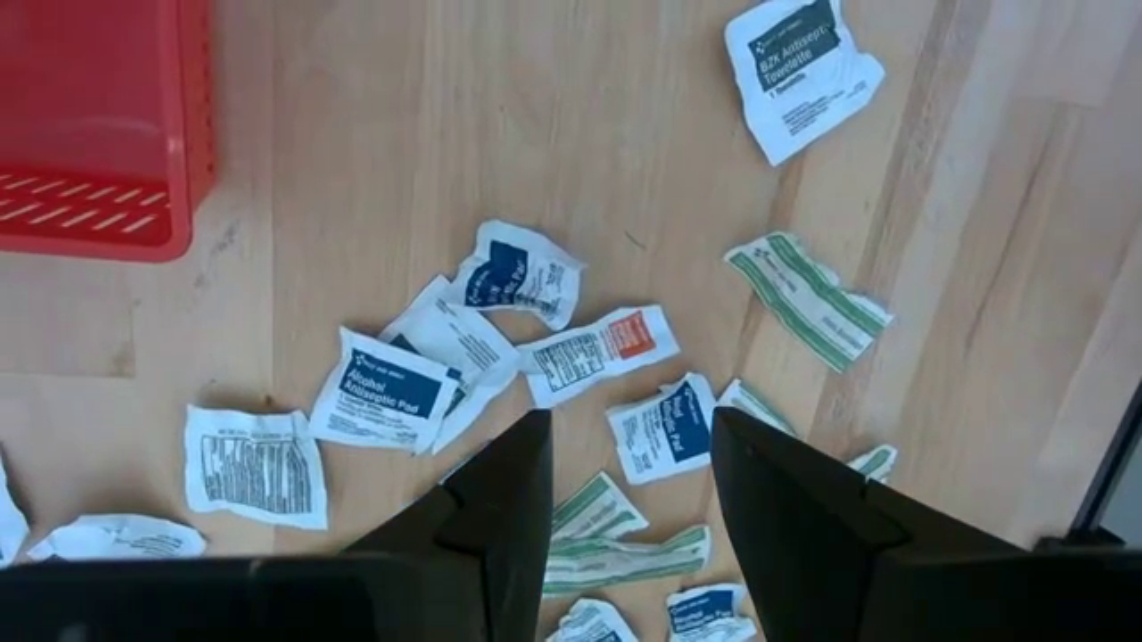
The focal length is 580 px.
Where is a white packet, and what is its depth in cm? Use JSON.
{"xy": [807, 77], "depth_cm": 21.3}
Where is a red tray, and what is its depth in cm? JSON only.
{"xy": [104, 59], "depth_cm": 17.5}
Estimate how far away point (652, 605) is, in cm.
28.7
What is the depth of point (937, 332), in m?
0.27
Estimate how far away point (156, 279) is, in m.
0.20
